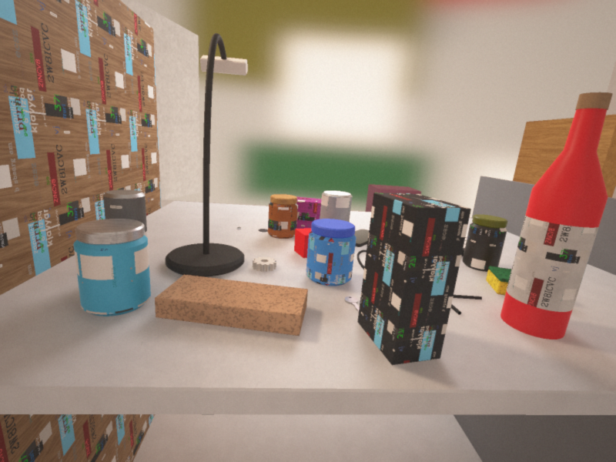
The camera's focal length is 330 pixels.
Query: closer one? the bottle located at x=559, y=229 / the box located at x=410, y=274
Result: The box.
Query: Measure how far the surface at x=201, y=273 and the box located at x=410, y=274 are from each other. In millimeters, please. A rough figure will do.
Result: 340 mm.
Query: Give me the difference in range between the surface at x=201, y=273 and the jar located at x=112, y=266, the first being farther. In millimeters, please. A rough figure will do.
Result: 143 mm.
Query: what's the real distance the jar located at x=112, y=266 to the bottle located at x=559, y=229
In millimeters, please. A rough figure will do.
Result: 531 mm.
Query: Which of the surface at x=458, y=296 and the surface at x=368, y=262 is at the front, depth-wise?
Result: The surface at x=368, y=262.
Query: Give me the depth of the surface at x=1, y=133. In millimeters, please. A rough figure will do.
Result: 472 mm.
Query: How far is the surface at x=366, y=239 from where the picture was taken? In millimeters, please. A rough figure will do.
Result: 784 mm.
